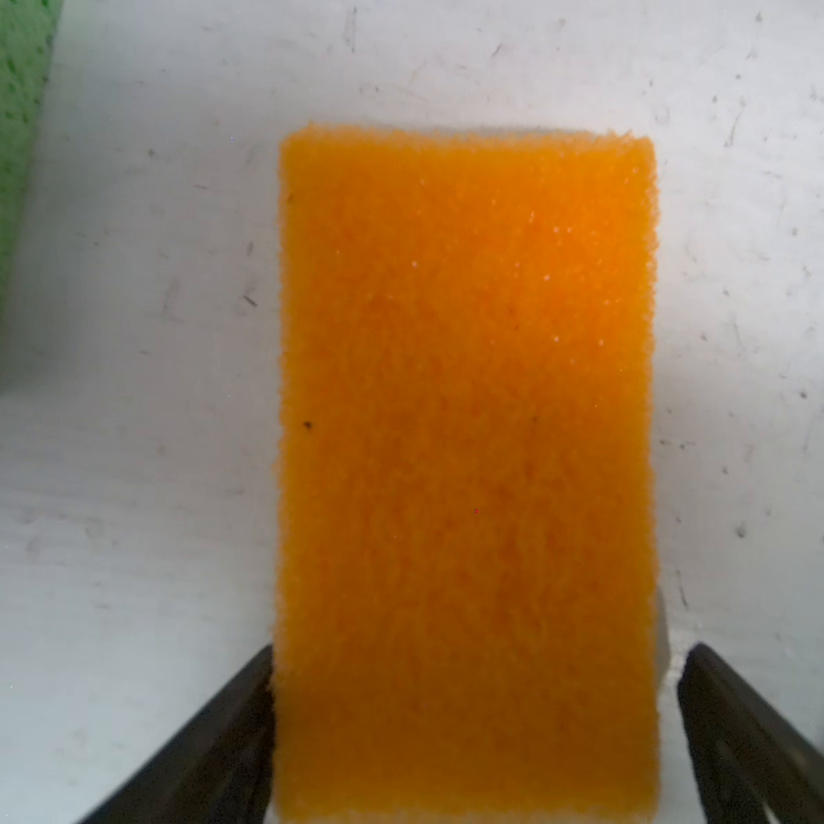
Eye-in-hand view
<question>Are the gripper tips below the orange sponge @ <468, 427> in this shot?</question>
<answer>Yes.</answer>
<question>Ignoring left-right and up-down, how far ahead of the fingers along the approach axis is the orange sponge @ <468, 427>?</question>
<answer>Only counting the approach direction, the orange sponge @ <468, 427> is forward of the fingertip plane by 1.0 centimeters.</answer>
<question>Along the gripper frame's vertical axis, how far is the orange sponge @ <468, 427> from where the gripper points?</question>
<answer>Looking through the wrist camera, the vertical separation between the gripper's forward line and the orange sponge @ <468, 427> is 4.7 centimeters up.</answer>
